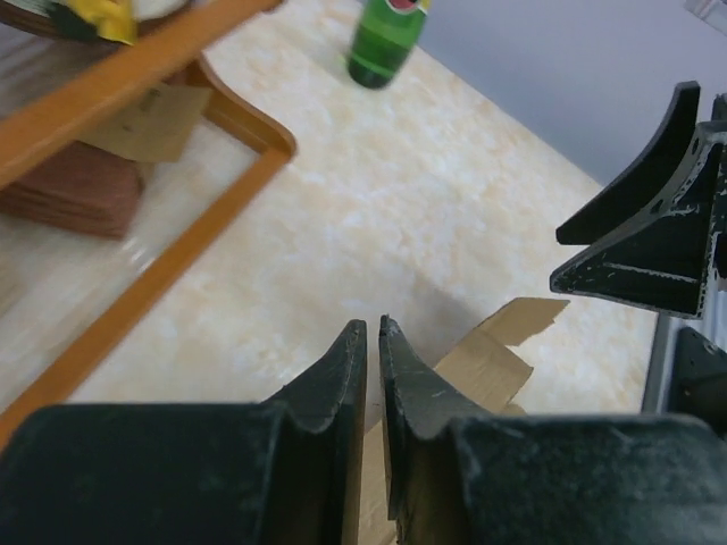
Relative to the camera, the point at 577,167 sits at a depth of 61 centimetres.
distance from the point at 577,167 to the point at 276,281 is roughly 46 centimetres
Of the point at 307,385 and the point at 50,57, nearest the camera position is the point at 307,385.
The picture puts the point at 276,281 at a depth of 38 centimetres.
